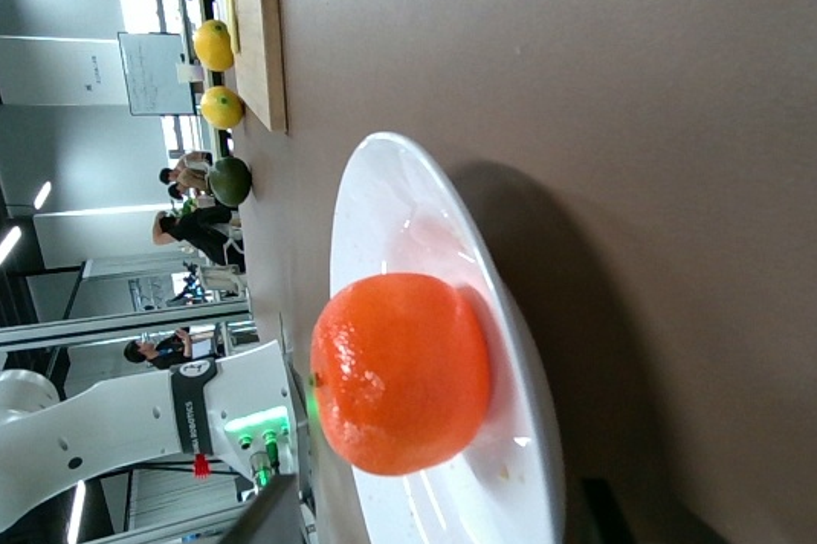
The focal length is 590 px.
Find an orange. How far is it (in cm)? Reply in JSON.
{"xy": [400, 362], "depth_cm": 18.8}
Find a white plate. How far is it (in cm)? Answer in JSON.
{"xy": [465, 531], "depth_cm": 24.5}
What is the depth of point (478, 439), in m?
0.225
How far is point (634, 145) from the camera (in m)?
0.136
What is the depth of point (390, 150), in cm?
20.0
